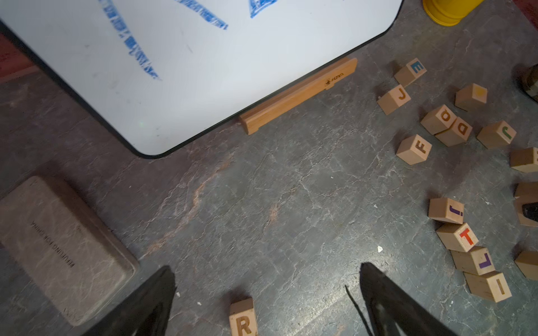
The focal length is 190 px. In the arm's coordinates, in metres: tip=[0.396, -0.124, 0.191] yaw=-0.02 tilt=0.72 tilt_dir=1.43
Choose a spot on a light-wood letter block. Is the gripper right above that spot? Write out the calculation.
Light-wood letter block: at (488, 286)
Spot straight below the gripper: (254, 237)
Error right in the image ~ 0.326 m
Error up in the image ~ -0.063 m
Image right, in the arm's axes = (cos(yaw), sin(yaw)) = (cos(-0.02), sin(-0.02)) = (1.000, -0.020)
Image up, in the arm's axes = (-sin(yaw), cos(yaw)) = (0.020, 1.000)
Move = error right * image right + error up * image up = 0.326 * (1.000, -0.020) + (-0.063) * (0.020, 1.000) = (0.325, -0.070) m
New position = tip + move = (0.396, -0.124) + (0.325, -0.070) = (0.721, -0.194) m
Length of the move = sqrt(0.325**2 + (-0.070)**2) = 0.332 m
Lined up (within 0.02 m)? 0.332 >= 0.02, so no
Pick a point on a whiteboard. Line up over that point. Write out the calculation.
Whiteboard: at (167, 64)
Spot straight below the gripper: (254, 237)
Error right in the image ~ -0.083 m
Error up in the image ~ 0.148 m
Image right, in the arm's axes = (cos(yaw), sin(yaw)) = (cos(-0.02), sin(-0.02)) = (1.000, -0.020)
Image up, in the arm's axes = (-sin(yaw), cos(yaw)) = (0.020, 1.000)
Move = error right * image right + error up * image up = -0.083 * (1.000, -0.020) + 0.148 * (0.020, 1.000) = (-0.080, 0.150) m
New position = tip + move = (0.396, -0.124) + (-0.080, 0.150) = (0.316, 0.026) m
Length of the move = sqrt((-0.080)**2 + 0.150**2) = 0.170 m
Lined up before moving (within 0.02 m)? 0.170 >= 0.02, so no
